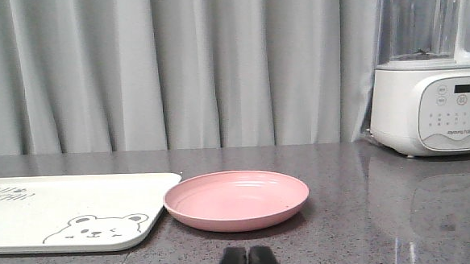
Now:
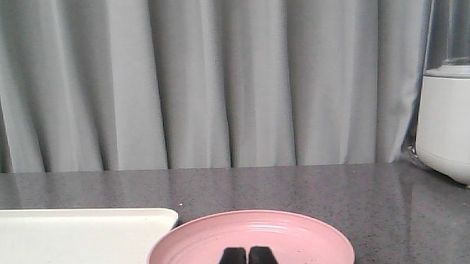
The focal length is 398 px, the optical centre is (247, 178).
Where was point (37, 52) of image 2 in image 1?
[56, 52]
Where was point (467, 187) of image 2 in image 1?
[408, 156]
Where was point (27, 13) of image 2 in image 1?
[48, 19]
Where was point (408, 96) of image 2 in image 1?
[365, 87]
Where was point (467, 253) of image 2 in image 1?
[393, 196]
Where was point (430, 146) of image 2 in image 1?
[380, 125]
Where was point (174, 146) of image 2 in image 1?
[172, 131]
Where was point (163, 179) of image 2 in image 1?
[164, 158]
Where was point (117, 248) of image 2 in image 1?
[136, 198]
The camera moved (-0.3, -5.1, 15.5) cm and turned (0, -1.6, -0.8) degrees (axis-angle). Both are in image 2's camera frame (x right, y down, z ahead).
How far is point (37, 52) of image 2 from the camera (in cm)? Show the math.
Match in image 1: (56, 52)
Lens distortion: small
Without the rotation = (56, 52) rotated by (0, 1.6, 0.8) degrees = (71, 51)
Shift in x = 71 − 37 = 34 px
Pixels from centre = 71 − 247 = -176 px
Depth = (focal length × move right − pixels from centre × move ahead) / shift = (398 × (-0.3) − (-176) × 15.5) / 34 = (-119.4 − (-2728)) / 34 = 2608.6 / 34 = 76.7 cm
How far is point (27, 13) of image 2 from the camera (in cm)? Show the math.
Match in image 1: (48, 19)
Lens distortion: small
Without the rotation = (48, 19) rotated by (0, 1.6, 0.8) degrees = (64, 18)
Shift in x = 64 − 27 = 37 px
Pixels from centre = 64 − 247 = -183 px
Depth = (focal length × move right − pixels from centre × move ahead) / shift = (398 × (-0.3) − (-183) × 15.5) / 37 = (-119.4 − (-2836.5)) / 37 = 2717.1 / 37 = 73.4 cm
